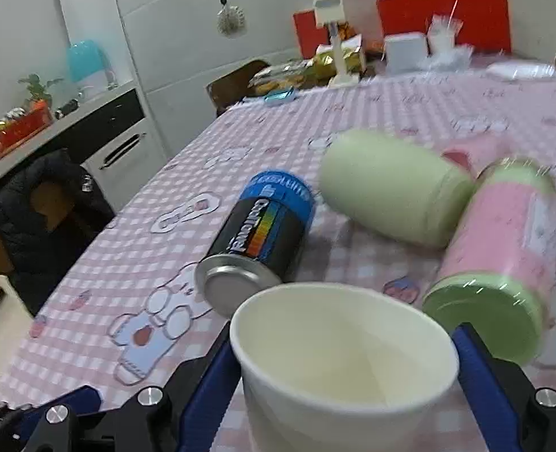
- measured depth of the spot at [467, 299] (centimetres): 13.8
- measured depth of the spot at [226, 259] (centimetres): 21.0
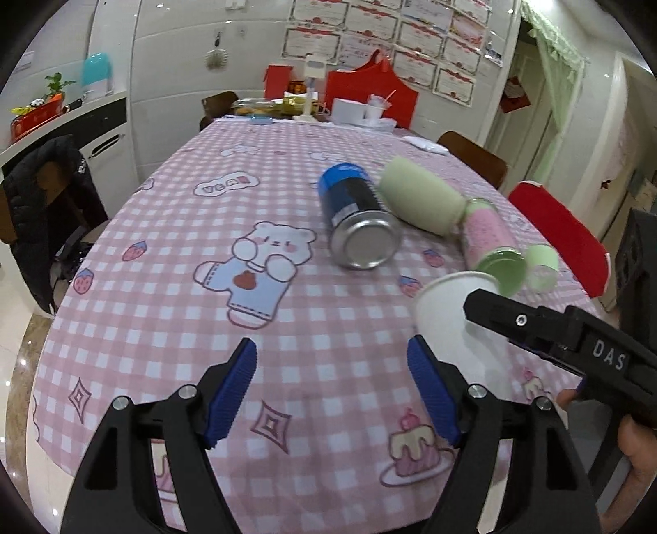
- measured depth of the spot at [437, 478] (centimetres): 11.2
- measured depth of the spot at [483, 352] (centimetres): 12.2
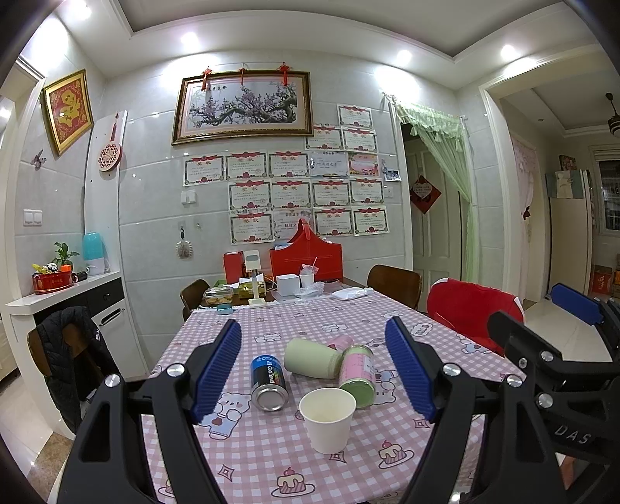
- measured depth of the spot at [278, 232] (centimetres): 151.5
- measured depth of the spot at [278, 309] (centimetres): 92.8
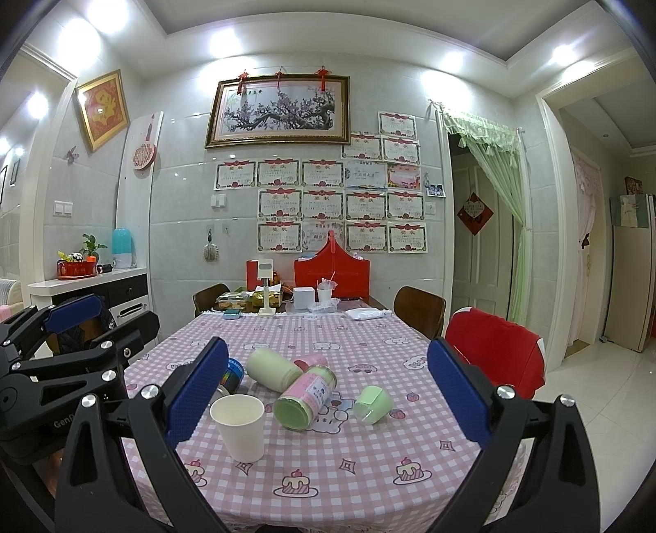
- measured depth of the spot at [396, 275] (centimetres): 161.2
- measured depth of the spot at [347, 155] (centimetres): 152.3
